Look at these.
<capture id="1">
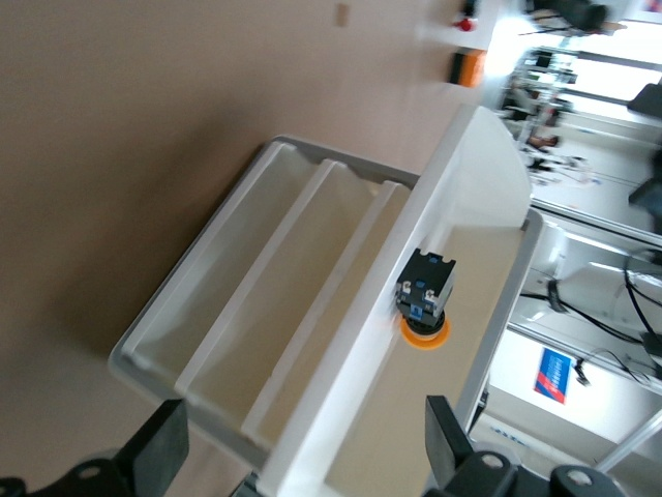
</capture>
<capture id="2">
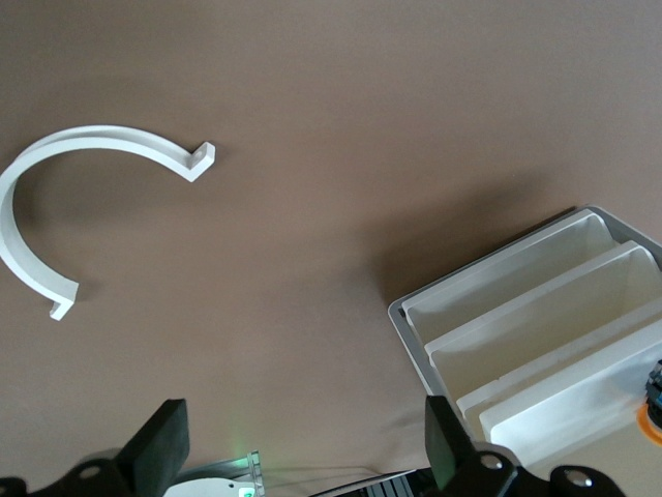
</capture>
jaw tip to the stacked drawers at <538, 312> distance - 14 inches
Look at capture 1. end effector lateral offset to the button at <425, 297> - right 3 inches
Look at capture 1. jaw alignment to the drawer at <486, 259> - right 6 inches, up 2 inches
